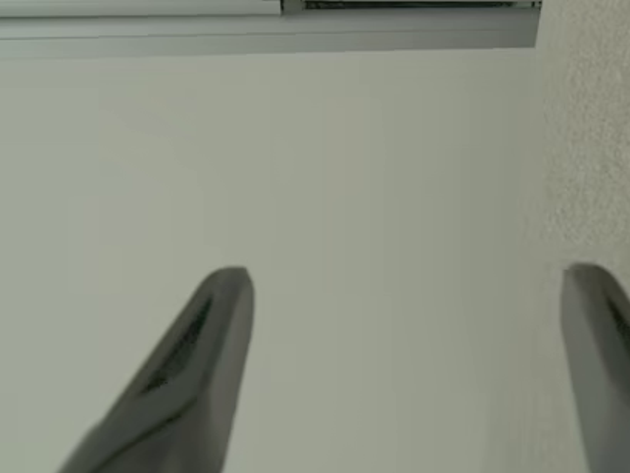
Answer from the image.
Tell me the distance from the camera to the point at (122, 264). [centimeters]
71.1

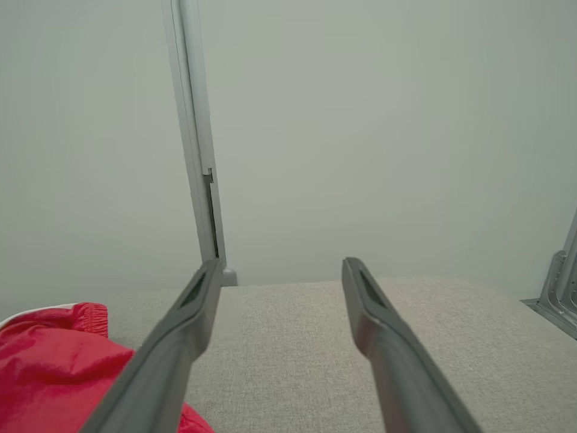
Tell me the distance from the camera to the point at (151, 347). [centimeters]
6.6

